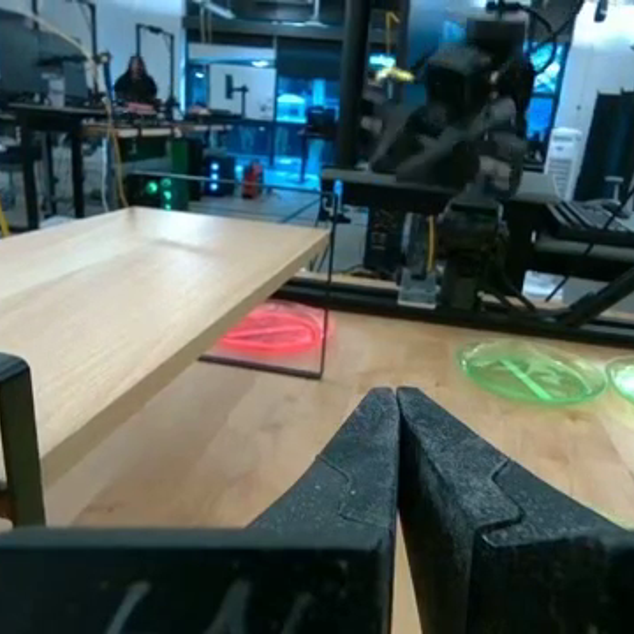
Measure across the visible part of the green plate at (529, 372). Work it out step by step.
Physical size ≈ 15.6 cm
Edges: (459, 360), (605, 385)
Apparent size = √((605 - 459)² + (385 - 360)²) = 148 px
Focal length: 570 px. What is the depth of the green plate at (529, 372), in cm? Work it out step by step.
Distance = focal length × physical size / apparent size = 570 × 15.6 / 148 = 60.1 cm
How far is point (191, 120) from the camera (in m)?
4.549
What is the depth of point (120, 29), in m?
4.391
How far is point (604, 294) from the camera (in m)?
0.723
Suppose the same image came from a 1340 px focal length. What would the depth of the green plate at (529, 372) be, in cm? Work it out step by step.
Distance = focal length × physical size / apparent size = 1340 × 15.6 / 148 = 141.2 cm
